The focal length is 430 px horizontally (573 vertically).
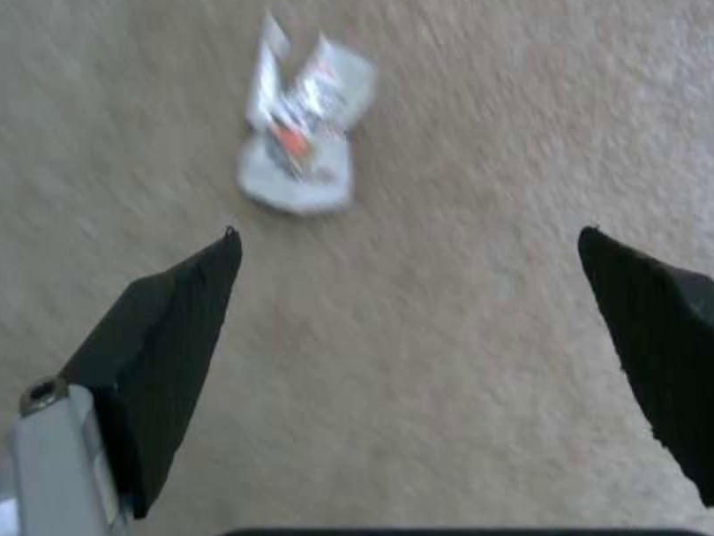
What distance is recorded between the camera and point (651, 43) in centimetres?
30.6

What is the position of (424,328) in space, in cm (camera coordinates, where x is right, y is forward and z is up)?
(4.2, 26.7, -2.8)

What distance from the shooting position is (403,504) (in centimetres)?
25.6

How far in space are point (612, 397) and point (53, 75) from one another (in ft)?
1.244

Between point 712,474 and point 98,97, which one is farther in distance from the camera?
point 98,97

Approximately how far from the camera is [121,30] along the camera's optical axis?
26.6cm

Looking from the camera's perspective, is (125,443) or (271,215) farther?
(271,215)

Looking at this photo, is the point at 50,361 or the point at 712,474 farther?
the point at 50,361

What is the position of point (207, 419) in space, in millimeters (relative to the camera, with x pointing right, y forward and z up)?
(-84, 249, -64)

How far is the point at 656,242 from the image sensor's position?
28.9 cm

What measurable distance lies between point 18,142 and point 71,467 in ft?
0.837

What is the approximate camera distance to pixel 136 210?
25.7cm

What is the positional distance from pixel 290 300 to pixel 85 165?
133 millimetres

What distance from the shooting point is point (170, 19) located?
0.885 feet

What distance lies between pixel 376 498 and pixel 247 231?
14.1cm

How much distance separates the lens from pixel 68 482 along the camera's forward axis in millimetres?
63

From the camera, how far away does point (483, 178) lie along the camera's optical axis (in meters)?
0.281

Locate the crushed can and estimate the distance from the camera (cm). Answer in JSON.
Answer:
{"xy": [304, 142], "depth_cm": 26.9}
